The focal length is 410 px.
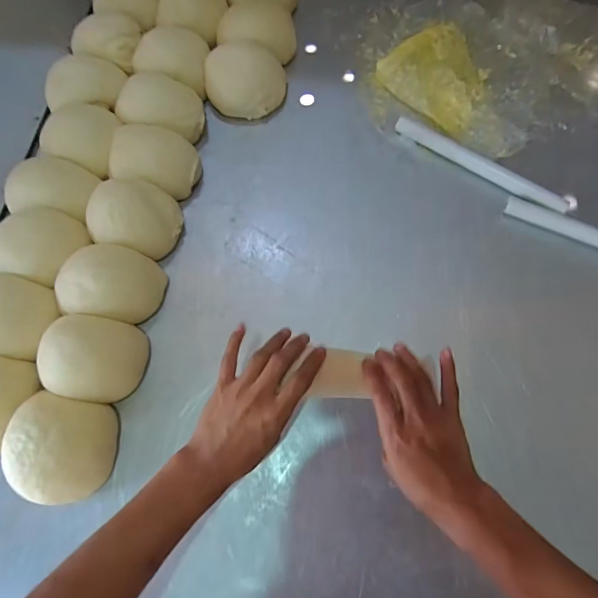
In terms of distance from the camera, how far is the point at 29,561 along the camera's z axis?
0.44 meters

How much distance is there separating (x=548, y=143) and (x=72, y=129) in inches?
26.16

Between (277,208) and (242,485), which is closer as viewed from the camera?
(242,485)

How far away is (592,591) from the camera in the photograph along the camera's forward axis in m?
0.29

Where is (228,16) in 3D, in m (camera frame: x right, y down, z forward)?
(-0.107, -0.431, 0.617)

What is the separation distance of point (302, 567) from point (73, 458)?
0.26 meters

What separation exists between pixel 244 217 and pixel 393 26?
423mm

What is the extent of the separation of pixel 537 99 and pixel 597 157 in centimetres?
12.6

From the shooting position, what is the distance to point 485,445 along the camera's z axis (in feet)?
1.49

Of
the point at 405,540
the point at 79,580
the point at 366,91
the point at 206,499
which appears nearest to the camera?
the point at 79,580

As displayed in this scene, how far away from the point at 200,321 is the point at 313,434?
19.4 cm

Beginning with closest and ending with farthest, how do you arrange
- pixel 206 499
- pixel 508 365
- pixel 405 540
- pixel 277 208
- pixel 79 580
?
1. pixel 79 580
2. pixel 206 499
3. pixel 405 540
4. pixel 508 365
5. pixel 277 208

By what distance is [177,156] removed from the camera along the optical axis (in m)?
0.53

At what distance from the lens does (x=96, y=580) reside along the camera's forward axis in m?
0.28

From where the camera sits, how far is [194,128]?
57.4cm

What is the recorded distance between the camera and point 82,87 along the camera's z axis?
0.55m

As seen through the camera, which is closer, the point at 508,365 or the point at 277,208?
the point at 508,365

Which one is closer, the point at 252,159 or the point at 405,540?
the point at 405,540

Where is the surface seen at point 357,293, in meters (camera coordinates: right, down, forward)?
(0.075, -0.007, 0.512)

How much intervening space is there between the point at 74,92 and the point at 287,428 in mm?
520

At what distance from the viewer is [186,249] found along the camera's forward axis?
21.30 inches

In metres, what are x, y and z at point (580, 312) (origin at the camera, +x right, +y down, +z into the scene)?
(0.346, 0.017, 0.494)

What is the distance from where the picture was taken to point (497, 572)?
0.31 metres
